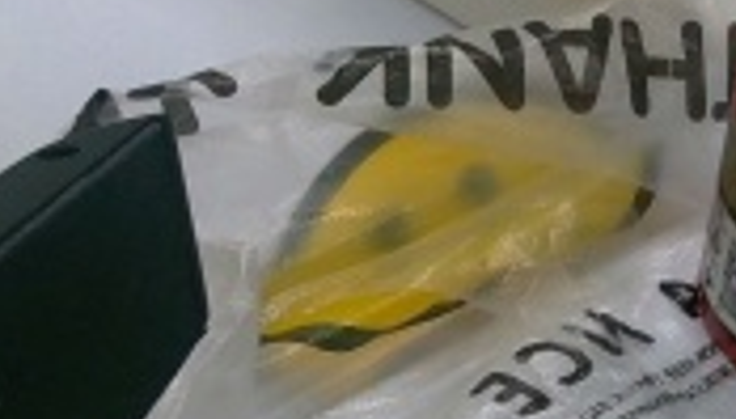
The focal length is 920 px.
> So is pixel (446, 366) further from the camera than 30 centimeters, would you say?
no
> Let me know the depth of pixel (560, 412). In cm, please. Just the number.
17.9
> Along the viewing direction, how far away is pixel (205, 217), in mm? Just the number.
213
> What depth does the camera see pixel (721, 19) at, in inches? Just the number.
9.2
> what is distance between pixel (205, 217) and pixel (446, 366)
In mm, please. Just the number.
62
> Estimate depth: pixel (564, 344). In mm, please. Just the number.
196
